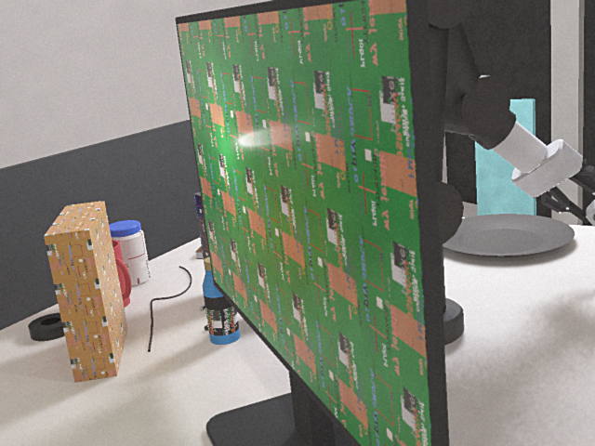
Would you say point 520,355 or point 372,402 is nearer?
point 372,402

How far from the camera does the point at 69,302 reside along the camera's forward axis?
971mm

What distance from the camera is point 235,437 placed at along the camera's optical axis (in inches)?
31.98

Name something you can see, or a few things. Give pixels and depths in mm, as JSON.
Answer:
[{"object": "jar", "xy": [132, 249], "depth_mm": 1334}, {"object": "plate", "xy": [509, 235], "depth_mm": 1407}, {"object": "bottle", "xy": [218, 311], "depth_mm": 1057}, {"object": "box", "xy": [87, 290], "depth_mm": 970}]

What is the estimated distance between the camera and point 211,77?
0.817 m

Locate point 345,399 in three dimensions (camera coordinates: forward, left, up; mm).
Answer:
(612, -41, -151)

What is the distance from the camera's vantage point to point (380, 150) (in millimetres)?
460

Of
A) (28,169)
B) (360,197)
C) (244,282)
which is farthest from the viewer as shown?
(28,169)

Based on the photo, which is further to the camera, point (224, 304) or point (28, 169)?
point (28, 169)

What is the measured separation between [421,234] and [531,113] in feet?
7.136

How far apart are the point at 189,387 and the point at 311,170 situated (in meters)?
0.484

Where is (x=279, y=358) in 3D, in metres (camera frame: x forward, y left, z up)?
(0.784, 0.020, -0.148)

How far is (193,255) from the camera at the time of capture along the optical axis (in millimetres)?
1502

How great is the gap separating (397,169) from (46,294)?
1298 mm

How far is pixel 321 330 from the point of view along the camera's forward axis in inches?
25.02

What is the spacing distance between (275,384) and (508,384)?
0.966 ft

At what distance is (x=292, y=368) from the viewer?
745 mm

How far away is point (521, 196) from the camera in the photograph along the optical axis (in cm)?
255.1
